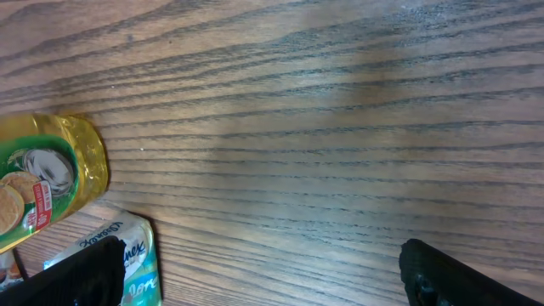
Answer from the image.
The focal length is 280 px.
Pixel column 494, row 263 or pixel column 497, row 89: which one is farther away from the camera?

pixel column 494, row 263

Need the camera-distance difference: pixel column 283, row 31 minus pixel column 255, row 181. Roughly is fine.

approximately -28 mm

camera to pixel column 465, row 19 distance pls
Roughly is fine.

approximately 99 mm

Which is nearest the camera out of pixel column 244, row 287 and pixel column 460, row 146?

pixel column 460, row 146

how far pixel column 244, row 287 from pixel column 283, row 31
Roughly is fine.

approximately 149 mm

